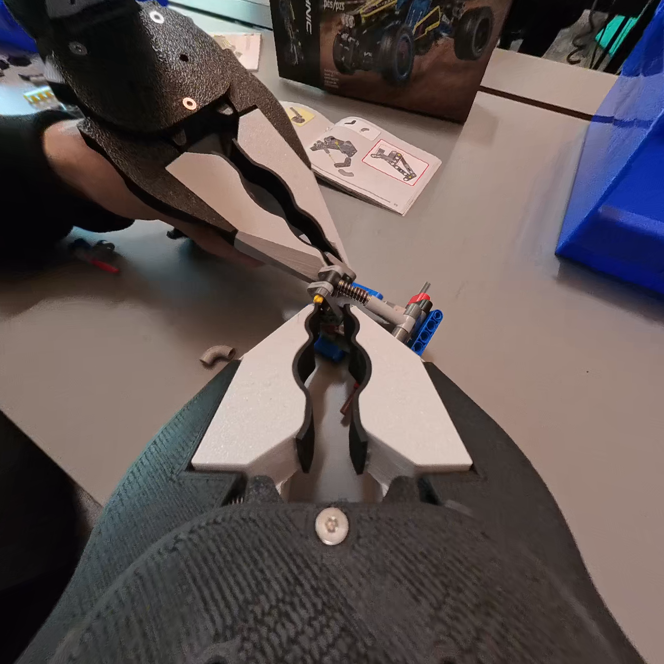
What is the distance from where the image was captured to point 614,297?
0.700 ft

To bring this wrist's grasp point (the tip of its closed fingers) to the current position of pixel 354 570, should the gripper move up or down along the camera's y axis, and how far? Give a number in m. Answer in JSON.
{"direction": "down", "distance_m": 0.052}

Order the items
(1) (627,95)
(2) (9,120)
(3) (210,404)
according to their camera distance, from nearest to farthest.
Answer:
(3) (210,404) → (2) (9,120) → (1) (627,95)

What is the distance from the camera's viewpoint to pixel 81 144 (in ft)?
0.500

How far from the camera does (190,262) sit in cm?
22.0

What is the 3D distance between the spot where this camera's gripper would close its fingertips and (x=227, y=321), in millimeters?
84

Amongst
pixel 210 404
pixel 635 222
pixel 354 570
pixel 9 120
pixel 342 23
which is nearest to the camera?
pixel 354 570

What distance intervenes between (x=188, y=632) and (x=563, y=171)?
1.393ft

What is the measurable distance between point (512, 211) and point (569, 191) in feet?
0.249

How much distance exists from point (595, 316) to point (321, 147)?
280 millimetres

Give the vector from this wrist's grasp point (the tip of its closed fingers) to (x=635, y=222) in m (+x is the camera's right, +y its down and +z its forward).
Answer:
(0.195, -0.056, 0.027)

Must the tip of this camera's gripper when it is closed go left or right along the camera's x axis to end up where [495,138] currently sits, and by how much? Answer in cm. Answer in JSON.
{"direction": "right", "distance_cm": 18.9}

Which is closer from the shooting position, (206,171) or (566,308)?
(206,171)

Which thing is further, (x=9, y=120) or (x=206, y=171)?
(x=9, y=120)

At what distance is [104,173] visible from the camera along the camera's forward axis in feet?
0.503

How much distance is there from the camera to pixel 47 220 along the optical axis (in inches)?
7.52

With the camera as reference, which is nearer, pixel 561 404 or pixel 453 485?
pixel 453 485

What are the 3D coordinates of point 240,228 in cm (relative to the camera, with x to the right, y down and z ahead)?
(-4.5, -5.1, 13.7)

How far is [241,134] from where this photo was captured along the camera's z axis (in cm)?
14.3

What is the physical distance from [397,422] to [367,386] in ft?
0.048

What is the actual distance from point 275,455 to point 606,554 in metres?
0.180

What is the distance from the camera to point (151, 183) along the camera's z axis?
0.406ft

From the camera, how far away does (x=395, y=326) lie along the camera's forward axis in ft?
0.469

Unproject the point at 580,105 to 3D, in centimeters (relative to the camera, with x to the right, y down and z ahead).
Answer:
(32.9, -30.0, 36.9)

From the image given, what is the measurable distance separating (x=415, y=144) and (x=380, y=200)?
0.381 ft

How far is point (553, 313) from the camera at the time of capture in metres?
0.205

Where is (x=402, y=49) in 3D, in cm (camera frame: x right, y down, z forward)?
(7.7, -30.6, 30.2)
